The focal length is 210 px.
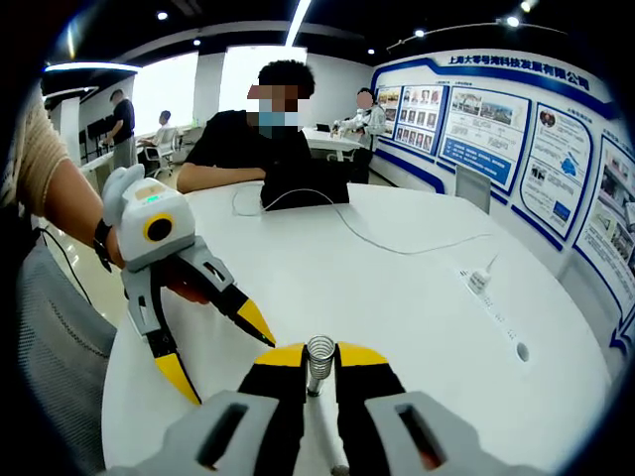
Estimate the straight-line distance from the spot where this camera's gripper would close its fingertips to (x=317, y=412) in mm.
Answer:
98

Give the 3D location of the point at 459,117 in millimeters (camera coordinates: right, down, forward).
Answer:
(1667, -1538, 1756)

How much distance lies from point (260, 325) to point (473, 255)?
502 mm

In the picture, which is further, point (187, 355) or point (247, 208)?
point (247, 208)

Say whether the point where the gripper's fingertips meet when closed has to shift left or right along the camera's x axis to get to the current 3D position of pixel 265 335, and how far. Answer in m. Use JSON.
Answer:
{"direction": "left", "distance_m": 0.054}

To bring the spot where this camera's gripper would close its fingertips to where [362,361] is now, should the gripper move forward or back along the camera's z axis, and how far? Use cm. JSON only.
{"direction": "back", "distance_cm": 4.5}

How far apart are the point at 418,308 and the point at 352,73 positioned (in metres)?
4.890

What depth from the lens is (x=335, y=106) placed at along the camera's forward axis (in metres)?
3.738

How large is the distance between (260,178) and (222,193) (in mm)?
160

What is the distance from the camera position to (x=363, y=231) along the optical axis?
437mm

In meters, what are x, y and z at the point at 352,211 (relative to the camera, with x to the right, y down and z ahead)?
(0.078, -0.083, 0.514)

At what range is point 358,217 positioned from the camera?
0.490 metres

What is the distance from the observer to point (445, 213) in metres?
0.622

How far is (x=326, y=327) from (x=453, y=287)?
0.817 feet

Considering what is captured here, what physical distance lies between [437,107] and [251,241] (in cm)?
304.8

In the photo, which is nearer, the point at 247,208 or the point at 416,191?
the point at 247,208

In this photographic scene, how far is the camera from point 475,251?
1.445 feet

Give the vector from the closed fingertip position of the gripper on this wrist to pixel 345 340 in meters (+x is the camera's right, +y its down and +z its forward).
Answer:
(0.024, 0.048, 0.096)

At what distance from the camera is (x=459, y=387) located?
0.544ft

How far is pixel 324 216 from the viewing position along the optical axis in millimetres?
472

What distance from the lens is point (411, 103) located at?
2554 mm

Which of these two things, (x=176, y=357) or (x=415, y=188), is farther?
(x=415, y=188)

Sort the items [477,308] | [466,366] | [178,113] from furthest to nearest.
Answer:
[178,113] > [477,308] > [466,366]

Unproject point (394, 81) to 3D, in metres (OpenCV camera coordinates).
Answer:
(1.335, -2.994, 2.794)

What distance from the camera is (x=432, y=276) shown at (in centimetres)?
33.7

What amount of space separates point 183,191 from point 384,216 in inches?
23.50

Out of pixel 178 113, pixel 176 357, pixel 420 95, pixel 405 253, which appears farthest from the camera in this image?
pixel 178 113
